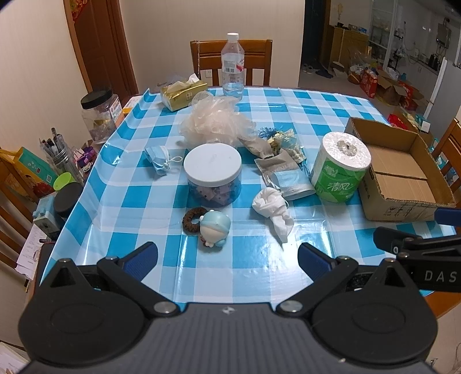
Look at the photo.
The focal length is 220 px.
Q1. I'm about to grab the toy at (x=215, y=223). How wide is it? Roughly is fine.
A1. approx. 5 cm

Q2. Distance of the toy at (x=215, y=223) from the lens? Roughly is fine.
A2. approx. 32 cm

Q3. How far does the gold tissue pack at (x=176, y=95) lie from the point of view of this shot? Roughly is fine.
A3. approx. 59 cm

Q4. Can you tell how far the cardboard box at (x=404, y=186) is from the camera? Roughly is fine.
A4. approx. 39 cm

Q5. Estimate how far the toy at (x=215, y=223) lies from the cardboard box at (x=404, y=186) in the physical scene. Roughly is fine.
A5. approx. 45 cm

